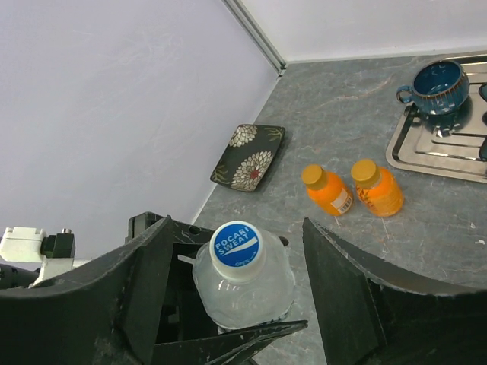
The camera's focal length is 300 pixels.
With pixel columns counted from the left edge, is the centre column minus the orange bottle at (329, 192)'s column positive or negative?
negative
Where should a text box go to avoid covering the cap at (366, 172), left or right?
left
Starting above the labelled bottle at (242, 274), does the gripper need to move right in the image to reach the cap at (366, 172)?
yes
To spot the orange bottle at (329, 192) near the end of an edge-to-edge sweep of the photo, should the sweep begin at the left or right edge?
left
Assuming they are the same real size, which would fill less of this camera's frame, the labelled bottle at (242, 274) or the cap at (366, 172)?
the cap
Does the orange bottle at (329, 192) fail to be nearer the camera than the labelled bottle at (242, 274)?
yes
